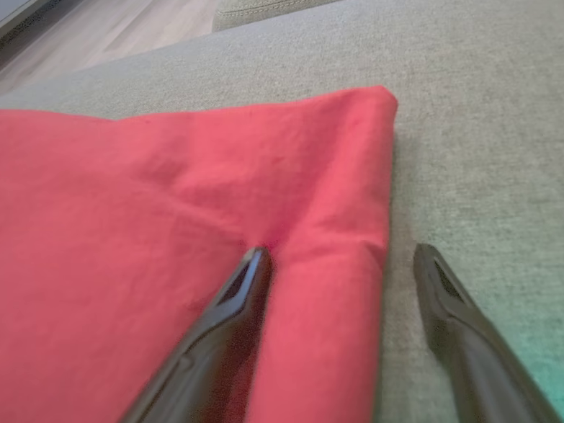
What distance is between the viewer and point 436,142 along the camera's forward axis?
0.117 m

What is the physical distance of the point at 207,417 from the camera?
7.0cm

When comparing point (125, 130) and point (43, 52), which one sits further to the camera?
point (43, 52)

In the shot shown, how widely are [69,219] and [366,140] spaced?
0.095m

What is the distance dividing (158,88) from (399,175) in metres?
0.171

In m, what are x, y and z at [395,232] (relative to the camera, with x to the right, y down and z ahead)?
(0.033, 0.006, 0.101)

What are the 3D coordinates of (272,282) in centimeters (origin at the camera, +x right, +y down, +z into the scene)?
(-0.2, 1.9, 9.8)

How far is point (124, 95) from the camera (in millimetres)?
241

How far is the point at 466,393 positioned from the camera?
6.1 cm

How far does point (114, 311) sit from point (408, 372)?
0.077 meters

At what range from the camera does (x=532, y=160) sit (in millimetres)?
100

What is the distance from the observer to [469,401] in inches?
2.36

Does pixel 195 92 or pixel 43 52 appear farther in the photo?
pixel 43 52

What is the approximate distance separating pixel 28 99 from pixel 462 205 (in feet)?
1.118

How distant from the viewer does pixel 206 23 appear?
1.461m

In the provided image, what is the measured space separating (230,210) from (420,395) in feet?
0.243

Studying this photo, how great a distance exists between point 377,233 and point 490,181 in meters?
0.041

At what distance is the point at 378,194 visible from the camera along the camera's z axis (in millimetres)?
100

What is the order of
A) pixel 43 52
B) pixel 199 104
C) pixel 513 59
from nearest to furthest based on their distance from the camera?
pixel 513 59 < pixel 199 104 < pixel 43 52

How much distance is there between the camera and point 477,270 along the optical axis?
8.5 cm

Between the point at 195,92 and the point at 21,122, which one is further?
the point at 195,92

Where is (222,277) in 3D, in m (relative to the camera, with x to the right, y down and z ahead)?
(-0.016, 0.019, 0.104)

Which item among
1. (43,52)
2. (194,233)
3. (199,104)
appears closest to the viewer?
(194,233)
